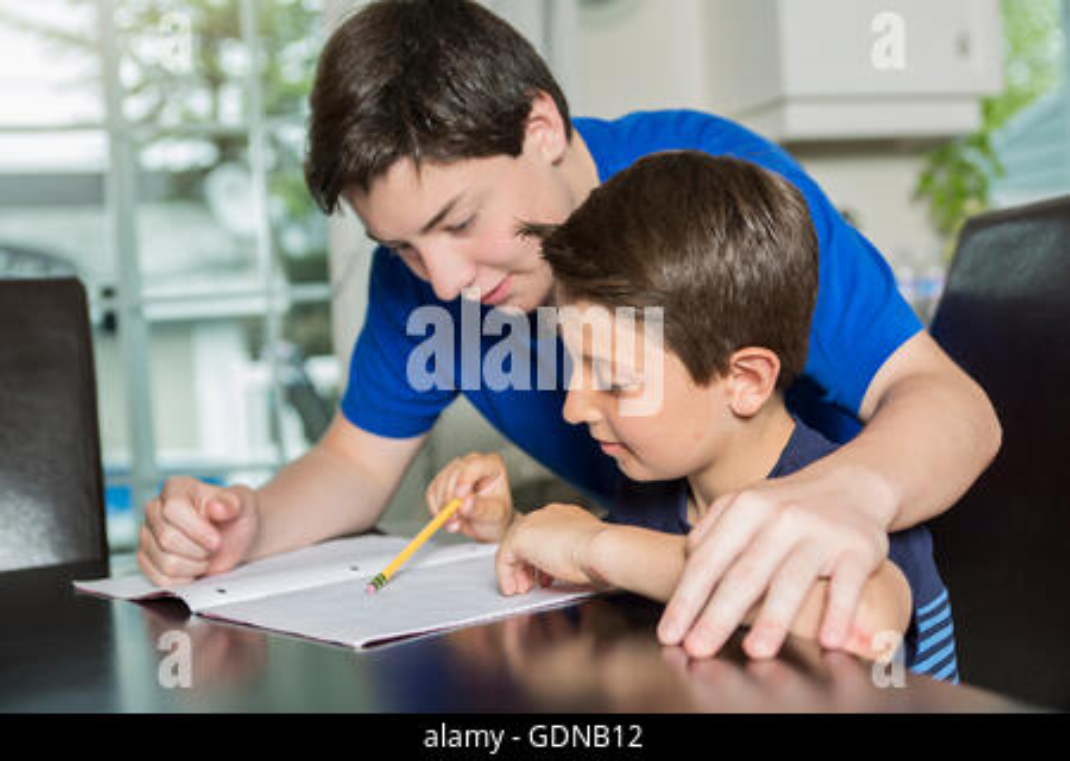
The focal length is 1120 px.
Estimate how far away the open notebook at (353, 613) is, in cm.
81.7
